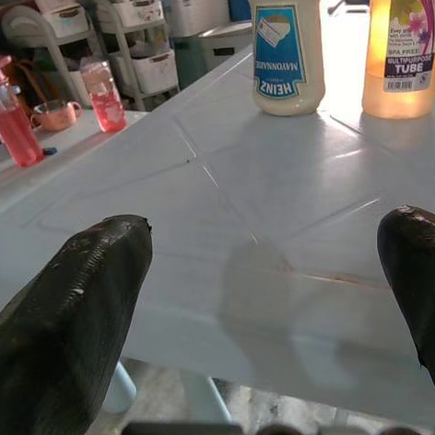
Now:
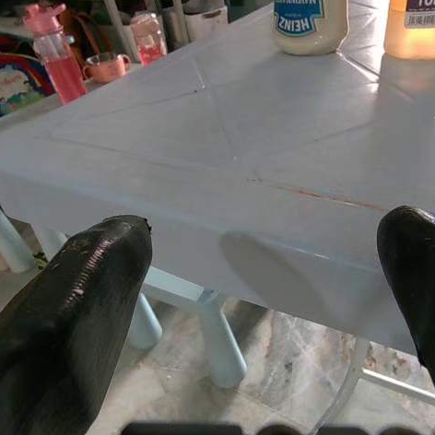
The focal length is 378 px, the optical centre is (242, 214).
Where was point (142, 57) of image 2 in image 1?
[94, 104]
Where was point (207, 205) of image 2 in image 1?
[244, 302]
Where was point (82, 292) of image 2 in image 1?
on the gripper
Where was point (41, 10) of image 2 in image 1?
out of view
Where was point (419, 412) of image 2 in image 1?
out of view
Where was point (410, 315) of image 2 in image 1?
on the gripper
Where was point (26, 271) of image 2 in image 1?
out of view
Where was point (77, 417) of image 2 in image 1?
on the gripper
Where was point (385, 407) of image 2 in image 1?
out of view
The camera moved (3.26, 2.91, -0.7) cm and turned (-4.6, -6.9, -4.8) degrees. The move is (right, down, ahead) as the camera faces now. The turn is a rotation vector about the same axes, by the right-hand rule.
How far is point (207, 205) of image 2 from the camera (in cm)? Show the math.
In image 1: (244, 302)
Lens distortion: small
With the camera's turn undone = (244, 302) rotated by (4.6, 6.9, 4.8) degrees = (283, 273)
Parallax in x = 283 - 207 = 76 px
Pixels from centre = 283 - 242 = 41 px
Depth = (focal length × move right - pixels from centre × move ahead) / parallax = (378 × 3.26 - 41 × (-0.7)) / 76 = (1232.28 - (-28.7)) / 76 = 1260.98 / 76 = 16.6 cm
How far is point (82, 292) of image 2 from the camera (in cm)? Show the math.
In image 1: it moves with the camera, so can't triangulate
Depth by eye ≈ 6.5 cm
